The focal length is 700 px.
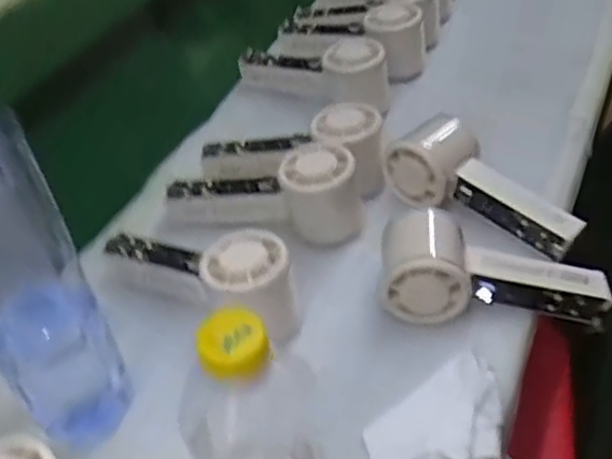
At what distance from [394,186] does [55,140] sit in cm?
144.1

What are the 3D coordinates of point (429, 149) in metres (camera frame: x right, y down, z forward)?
(0.093, -0.060, 0.523)

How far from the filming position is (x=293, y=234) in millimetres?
535

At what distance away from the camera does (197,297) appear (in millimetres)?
459

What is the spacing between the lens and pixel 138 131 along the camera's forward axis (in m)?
1.976

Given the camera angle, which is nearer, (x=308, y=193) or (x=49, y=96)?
(x=308, y=193)

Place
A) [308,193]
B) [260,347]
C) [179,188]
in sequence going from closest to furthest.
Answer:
[260,347]
[308,193]
[179,188]

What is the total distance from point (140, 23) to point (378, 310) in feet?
4.702

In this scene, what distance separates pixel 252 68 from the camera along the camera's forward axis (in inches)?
26.94

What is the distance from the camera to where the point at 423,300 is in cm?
45.0

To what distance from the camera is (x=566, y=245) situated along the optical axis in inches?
19.08

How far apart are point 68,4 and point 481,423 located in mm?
1386

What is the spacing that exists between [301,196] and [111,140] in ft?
5.003

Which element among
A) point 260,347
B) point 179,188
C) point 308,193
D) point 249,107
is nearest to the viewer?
point 260,347

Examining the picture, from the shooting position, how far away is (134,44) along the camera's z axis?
1.778 m

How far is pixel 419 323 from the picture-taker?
0.464 metres

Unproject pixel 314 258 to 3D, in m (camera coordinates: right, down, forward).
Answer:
(0.006, 0.022, 0.532)

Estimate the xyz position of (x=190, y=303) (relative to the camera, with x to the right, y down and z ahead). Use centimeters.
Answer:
(-7.7, 4.9, 46.3)

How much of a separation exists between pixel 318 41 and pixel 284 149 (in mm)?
204

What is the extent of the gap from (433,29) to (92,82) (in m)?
1.257

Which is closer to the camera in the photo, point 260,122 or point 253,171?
point 253,171

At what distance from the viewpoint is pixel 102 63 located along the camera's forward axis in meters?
1.766

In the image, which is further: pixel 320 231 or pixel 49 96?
pixel 49 96
